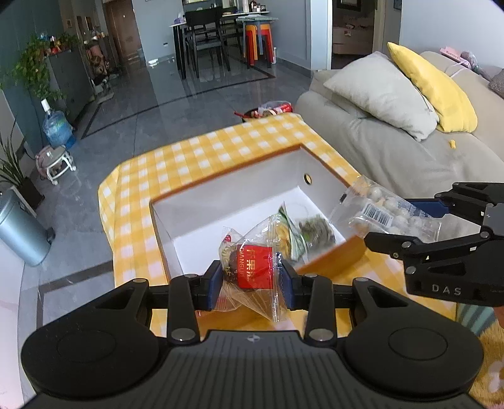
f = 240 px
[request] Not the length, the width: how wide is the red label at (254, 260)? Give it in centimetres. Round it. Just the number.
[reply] 2
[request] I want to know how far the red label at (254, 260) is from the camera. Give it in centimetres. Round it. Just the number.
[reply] 13
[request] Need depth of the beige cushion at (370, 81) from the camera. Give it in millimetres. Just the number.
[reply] 655
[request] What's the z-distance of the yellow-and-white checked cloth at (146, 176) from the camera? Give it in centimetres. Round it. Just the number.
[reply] 58
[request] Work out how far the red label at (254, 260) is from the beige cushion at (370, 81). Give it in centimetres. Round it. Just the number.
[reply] 82
